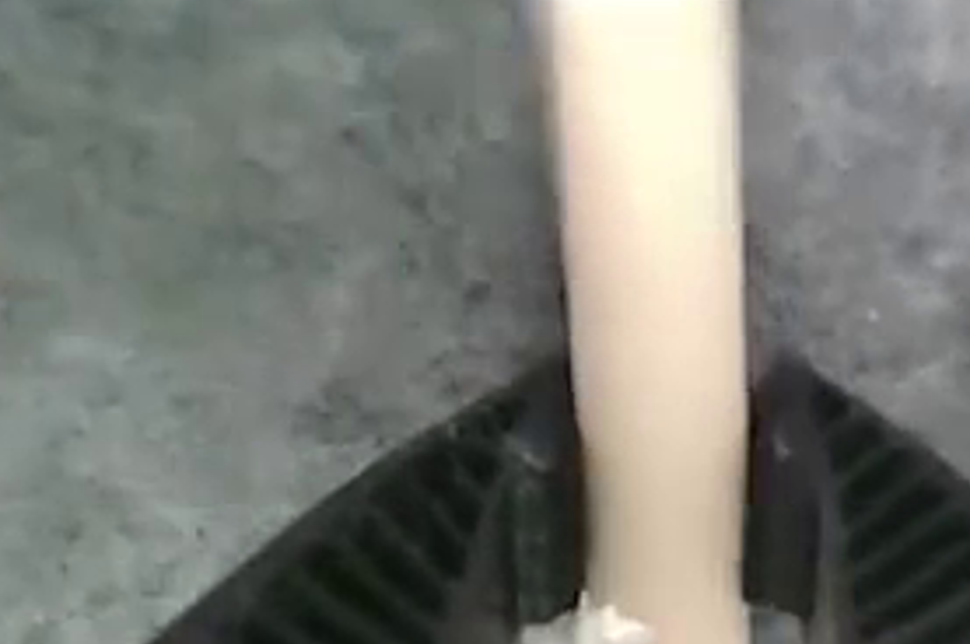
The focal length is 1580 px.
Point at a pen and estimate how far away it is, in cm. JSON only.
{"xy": [635, 169], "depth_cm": 12.6}
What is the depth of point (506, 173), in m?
0.146
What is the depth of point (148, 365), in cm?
15.5
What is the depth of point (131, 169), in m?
0.148
